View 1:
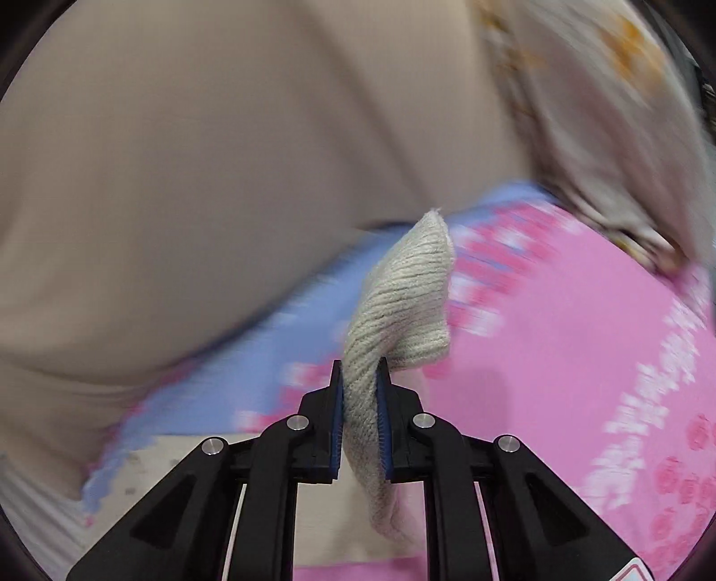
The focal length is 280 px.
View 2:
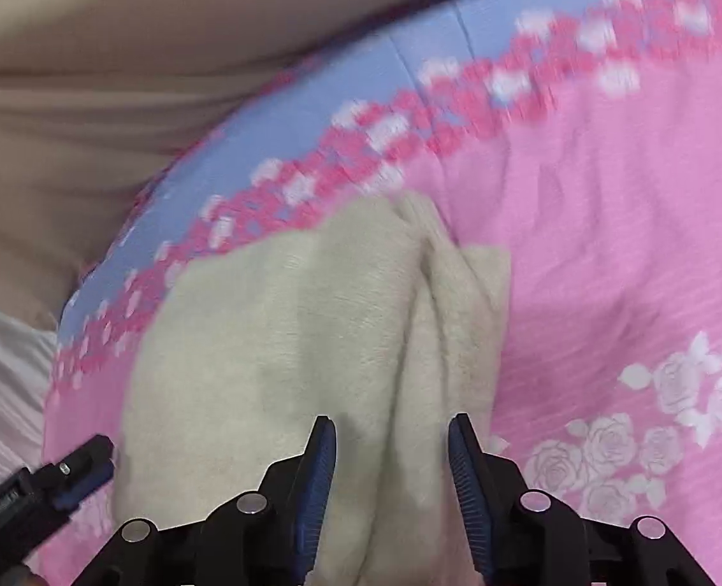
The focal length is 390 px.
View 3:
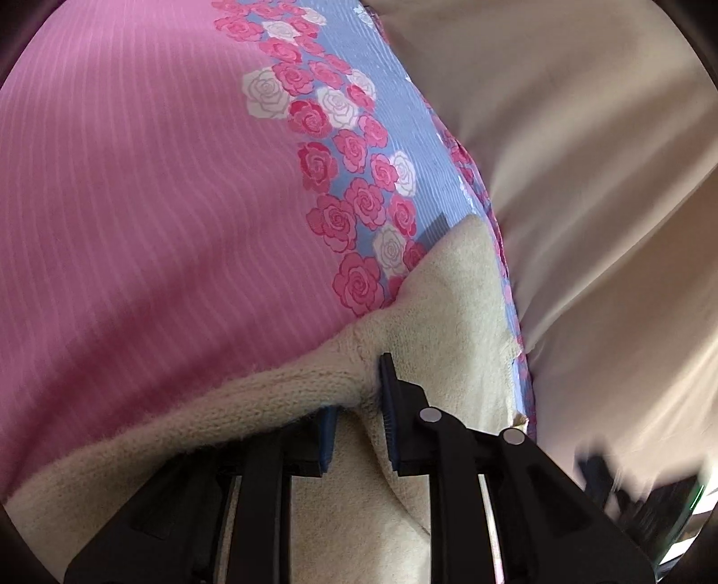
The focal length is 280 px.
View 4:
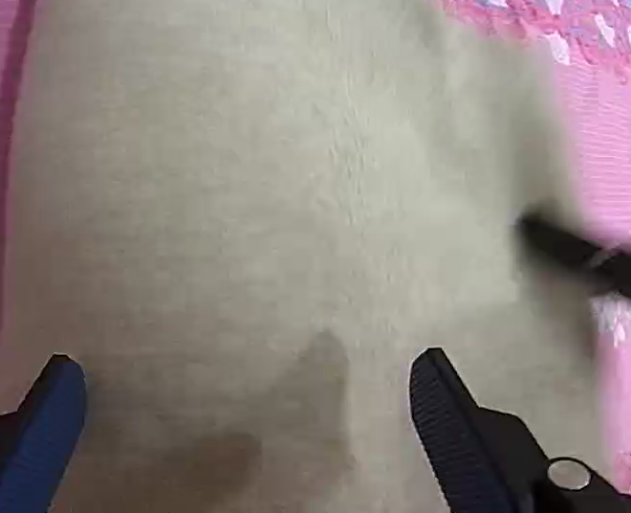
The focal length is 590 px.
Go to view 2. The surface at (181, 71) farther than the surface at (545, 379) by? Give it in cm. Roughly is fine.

Just about 26 centimeters.

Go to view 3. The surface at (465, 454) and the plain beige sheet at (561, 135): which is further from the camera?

The plain beige sheet at (561, 135) is the farther one.

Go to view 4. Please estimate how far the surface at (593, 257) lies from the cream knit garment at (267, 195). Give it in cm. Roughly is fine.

The distance is about 14 centimeters.

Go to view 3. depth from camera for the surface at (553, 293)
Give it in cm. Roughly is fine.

Maybe 39 centimeters.

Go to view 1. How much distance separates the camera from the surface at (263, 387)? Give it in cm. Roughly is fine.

About 34 centimeters.

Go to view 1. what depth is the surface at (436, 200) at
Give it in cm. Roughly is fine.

Roughly 36 centimeters from the viewpoint.

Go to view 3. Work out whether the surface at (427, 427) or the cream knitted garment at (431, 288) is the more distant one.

The cream knitted garment at (431, 288) is the farther one.

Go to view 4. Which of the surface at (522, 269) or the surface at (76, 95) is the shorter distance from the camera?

Closer: the surface at (76, 95)

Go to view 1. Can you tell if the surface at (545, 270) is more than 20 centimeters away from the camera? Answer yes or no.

yes

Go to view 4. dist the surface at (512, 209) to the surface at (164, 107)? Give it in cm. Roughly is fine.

Approximately 18 centimeters.

